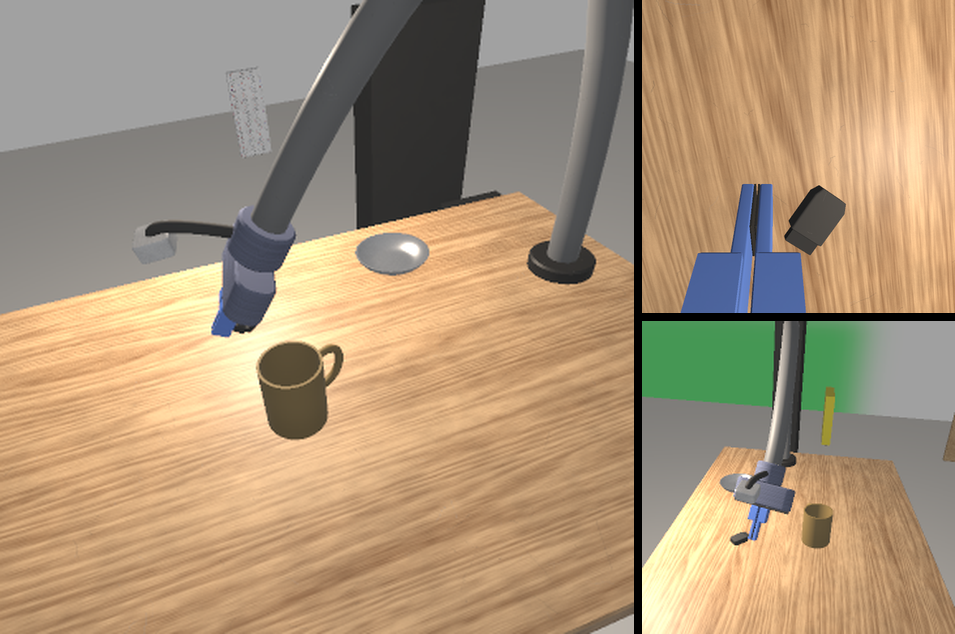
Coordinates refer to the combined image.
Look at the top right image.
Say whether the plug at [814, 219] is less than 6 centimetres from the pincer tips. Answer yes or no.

Yes

